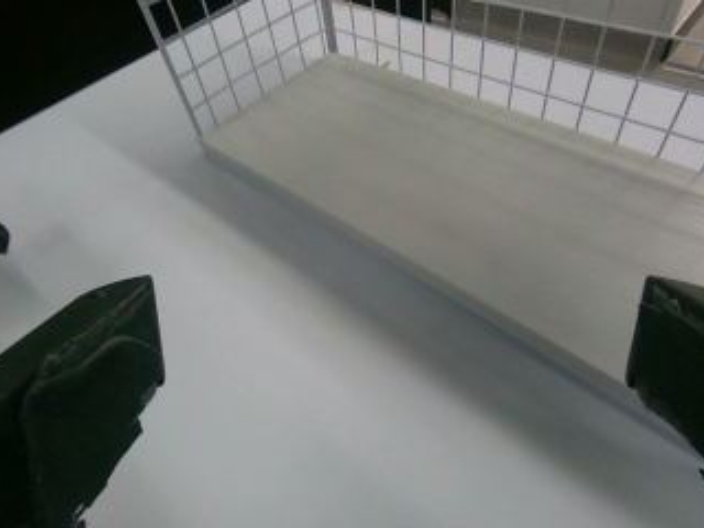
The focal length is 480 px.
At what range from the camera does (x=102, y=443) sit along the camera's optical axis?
0.228 ft

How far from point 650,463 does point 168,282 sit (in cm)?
27.1

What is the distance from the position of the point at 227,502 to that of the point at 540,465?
0.456 feet

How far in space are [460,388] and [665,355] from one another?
0.523ft

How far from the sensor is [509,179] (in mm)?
294

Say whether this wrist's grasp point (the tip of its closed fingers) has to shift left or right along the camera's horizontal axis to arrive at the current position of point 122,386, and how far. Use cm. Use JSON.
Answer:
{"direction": "left", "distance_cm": 4.4}

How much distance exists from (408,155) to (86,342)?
0.277m

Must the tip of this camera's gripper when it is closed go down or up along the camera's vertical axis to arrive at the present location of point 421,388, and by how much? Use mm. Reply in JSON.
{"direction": "down", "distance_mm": 55}

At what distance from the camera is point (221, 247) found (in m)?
0.312

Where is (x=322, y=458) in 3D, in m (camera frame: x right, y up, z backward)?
(-0.014, -0.090, -0.221)

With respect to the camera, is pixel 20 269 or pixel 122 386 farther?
pixel 20 269

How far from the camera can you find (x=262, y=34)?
1.585 ft

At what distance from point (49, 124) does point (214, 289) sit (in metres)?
0.285

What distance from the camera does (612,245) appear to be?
0.831ft

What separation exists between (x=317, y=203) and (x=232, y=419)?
13.8 cm

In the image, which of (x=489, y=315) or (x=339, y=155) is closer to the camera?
(x=489, y=315)

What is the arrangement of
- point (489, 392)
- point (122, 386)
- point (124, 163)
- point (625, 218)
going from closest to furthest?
point (122, 386) < point (489, 392) < point (625, 218) < point (124, 163)

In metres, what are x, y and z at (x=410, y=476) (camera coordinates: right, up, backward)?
(0.026, -0.094, -0.211)

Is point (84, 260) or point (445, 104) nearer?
point (84, 260)

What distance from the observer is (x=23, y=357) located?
6.1cm

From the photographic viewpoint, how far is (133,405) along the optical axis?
0.252ft

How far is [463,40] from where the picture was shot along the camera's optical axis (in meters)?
0.435

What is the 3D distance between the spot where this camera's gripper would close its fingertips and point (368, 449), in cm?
13.4

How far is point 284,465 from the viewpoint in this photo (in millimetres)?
221

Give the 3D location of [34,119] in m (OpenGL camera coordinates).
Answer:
(-0.301, 0.137, -0.449)

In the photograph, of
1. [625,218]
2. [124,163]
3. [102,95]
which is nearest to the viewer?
[625,218]

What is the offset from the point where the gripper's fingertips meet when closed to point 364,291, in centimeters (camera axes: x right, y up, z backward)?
(-0.2, -0.9, -16.3)
